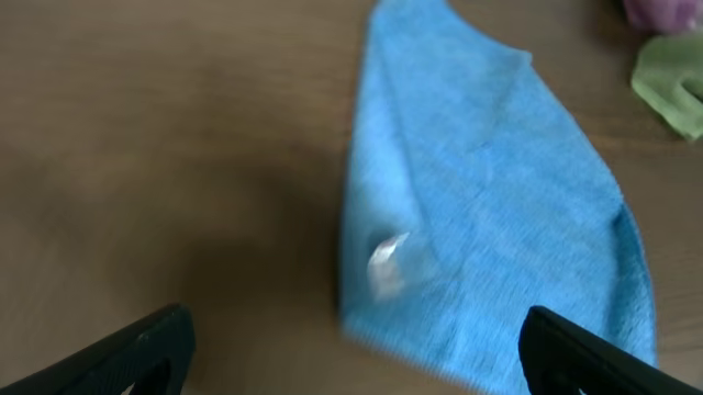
- What is the depth gap between the gripper fingertips and the cloth at pixel (489, 230), along the approach direction only?
- Close to 15.5cm.
- Horizontal alignment with the cloth at pixel (489, 230) requires moving which way, left or right?
- right
